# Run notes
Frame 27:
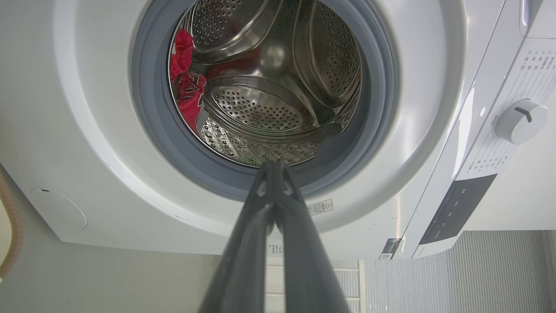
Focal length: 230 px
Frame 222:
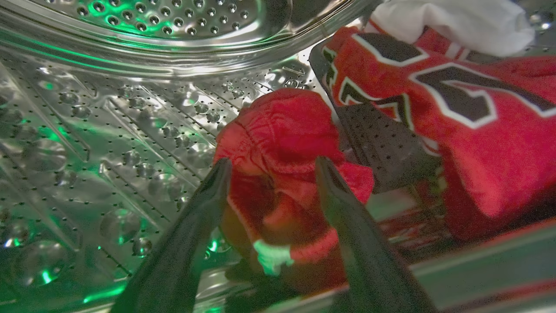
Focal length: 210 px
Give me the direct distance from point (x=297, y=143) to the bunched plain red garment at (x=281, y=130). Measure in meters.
0.012 m.
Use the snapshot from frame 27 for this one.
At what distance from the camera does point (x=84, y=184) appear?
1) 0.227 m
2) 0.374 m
2
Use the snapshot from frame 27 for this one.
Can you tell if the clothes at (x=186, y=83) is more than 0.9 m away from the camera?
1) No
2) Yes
1
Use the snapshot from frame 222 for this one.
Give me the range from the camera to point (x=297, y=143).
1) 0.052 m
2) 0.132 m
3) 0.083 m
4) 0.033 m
2
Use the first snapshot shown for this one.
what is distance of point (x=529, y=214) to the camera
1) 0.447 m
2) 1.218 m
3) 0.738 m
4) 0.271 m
1
